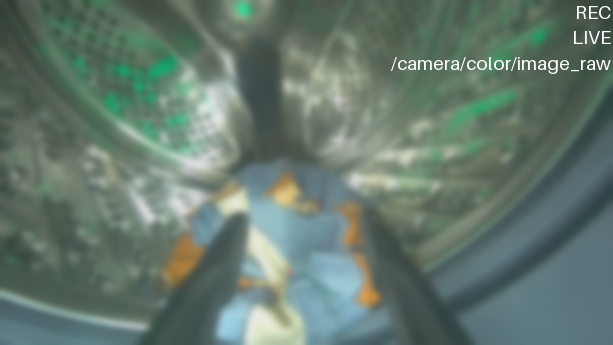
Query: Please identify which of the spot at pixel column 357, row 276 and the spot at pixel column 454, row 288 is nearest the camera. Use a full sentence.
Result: Depth-wise, of the spot at pixel column 357, row 276 and the spot at pixel column 454, row 288, the nearer is the spot at pixel column 454, row 288.
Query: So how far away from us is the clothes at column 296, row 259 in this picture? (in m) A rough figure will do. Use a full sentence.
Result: The camera sees the clothes at column 296, row 259 at a depth of 0.17m.
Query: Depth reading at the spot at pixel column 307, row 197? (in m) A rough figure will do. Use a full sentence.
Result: The spot at pixel column 307, row 197 appears at a camera distance of 0.19m.
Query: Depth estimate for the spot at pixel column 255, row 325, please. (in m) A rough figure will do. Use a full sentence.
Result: The spot at pixel column 255, row 325 has a depth from the camera of 0.16m.
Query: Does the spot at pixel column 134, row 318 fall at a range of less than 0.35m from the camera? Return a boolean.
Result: true
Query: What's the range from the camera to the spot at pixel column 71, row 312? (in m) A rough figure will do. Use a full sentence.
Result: The range from the camera to the spot at pixel column 71, row 312 is 0.15m.
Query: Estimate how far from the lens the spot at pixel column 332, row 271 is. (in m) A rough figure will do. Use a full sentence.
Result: The depth at the spot at pixel column 332, row 271 is 0.16m.
